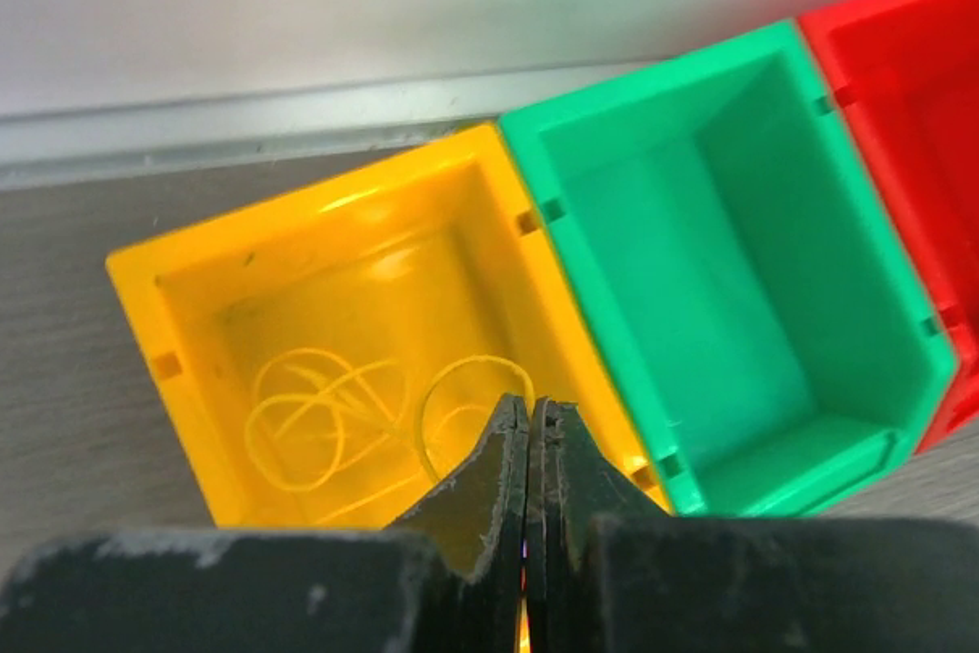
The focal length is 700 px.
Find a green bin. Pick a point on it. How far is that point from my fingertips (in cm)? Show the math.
Where the fingertips would meet: at (537, 411), depth ≈ 14.9 cm
Green bin: at (768, 332), depth ≈ 31.6 cm
Ahead = object depth − fingertip depth = 31.6 − 14.9 = 16.7 cm
Right of the fingertips ≈ 10.1 cm
Down from the fingertips ≈ -1.5 cm
Straight-line distance = √(ahead² + right² + down²) = √(16.7² + 10.1² + (-1.5)²) = 19.6 cm
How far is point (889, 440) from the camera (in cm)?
27.7
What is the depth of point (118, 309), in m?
0.26
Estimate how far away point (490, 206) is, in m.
0.23
